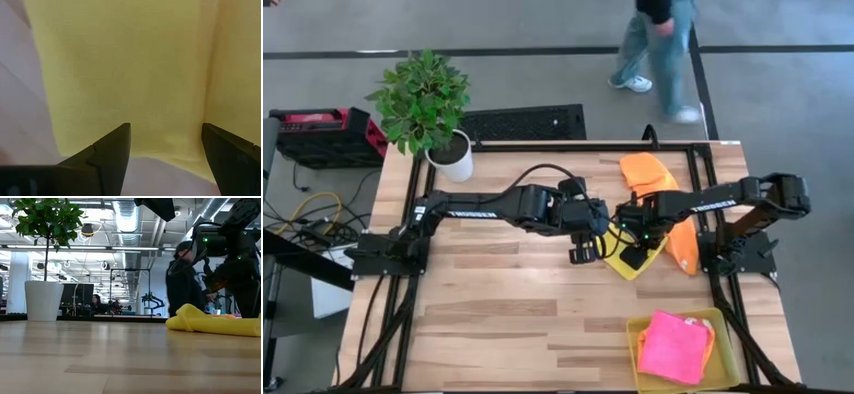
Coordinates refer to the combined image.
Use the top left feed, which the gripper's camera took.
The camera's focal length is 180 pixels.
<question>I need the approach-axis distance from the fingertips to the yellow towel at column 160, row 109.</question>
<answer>1.7 cm</answer>
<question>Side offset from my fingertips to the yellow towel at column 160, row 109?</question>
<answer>0.3 cm left</answer>
